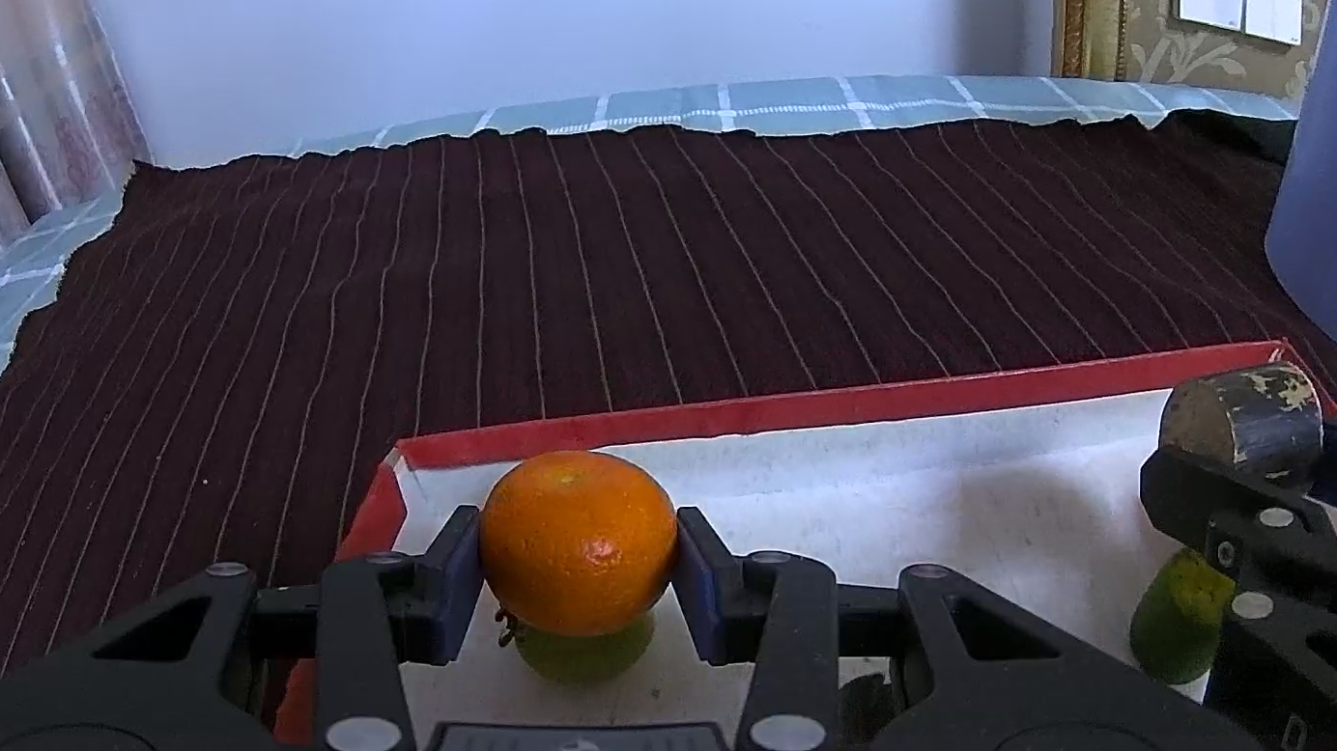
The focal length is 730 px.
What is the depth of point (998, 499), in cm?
19.0
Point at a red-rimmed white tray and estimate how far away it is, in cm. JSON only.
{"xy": [778, 411], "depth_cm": 19.8}
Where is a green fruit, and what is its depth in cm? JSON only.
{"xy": [584, 653], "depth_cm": 18.2}
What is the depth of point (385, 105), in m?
0.845
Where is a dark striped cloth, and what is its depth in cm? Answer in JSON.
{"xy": [584, 267], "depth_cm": 33.3}
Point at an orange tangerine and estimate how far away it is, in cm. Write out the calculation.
Location: (579, 540)
Edge pixels: (481, 544), (675, 544)
Apparent span = 675 − 481 = 194 px
Physical span ≈ 3.7 cm
Depth = focal length × physical span / apparent span = 730 × 3.7 / 194 = 13.9 cm
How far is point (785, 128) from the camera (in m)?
0.434
